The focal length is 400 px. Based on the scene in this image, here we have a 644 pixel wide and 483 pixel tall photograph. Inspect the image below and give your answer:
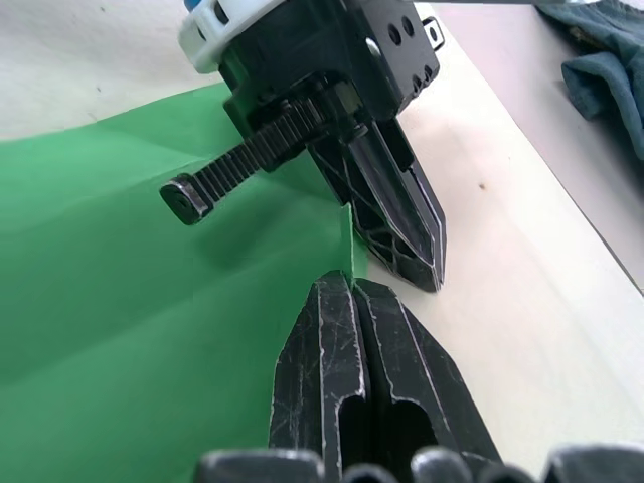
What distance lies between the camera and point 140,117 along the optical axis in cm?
14.5

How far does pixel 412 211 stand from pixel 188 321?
0.080 meters

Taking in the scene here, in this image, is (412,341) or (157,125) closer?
(412,341)

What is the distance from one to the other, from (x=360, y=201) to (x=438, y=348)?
0.253 ft

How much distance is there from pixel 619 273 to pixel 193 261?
232 millimetres

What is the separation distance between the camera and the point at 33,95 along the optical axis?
0.149 m

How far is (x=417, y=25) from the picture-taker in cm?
12.0

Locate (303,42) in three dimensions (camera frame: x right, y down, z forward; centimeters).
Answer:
(-0.5, -5.6, 11.2)

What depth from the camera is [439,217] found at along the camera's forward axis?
149 millimetres

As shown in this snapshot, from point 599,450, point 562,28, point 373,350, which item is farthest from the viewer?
point 562,28

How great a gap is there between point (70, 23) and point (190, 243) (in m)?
0.127

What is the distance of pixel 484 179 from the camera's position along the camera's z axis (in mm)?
211

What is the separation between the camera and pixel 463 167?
209 millimetres

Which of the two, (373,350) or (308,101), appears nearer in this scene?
(373,350)

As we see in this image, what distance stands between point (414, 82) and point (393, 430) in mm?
98

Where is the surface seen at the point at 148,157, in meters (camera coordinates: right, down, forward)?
(-0.059, -0.028, 0.134)

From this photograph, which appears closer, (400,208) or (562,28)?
(400,208)

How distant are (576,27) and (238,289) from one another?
1.103 feet

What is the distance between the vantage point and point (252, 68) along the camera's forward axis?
0.376 feet

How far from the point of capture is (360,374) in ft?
0.198

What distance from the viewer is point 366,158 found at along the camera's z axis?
13.1 centimetres

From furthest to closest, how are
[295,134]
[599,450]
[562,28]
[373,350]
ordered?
[562,28] → [295,134] → [373,350] → [599,450]

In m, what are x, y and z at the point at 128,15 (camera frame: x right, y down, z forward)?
(-0.091, -0.104, 0.182)
